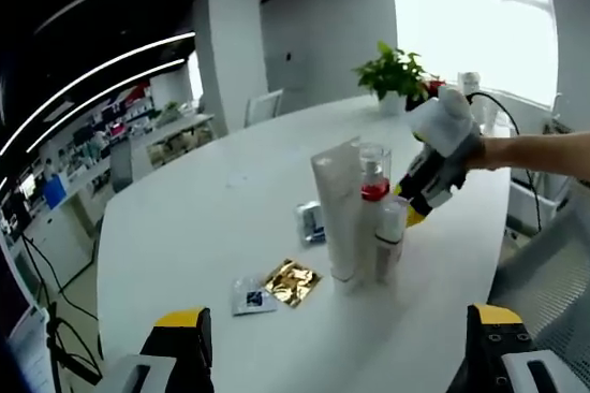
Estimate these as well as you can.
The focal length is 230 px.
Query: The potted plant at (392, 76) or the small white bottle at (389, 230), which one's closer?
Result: The small white bottle.
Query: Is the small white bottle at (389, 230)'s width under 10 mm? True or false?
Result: False.
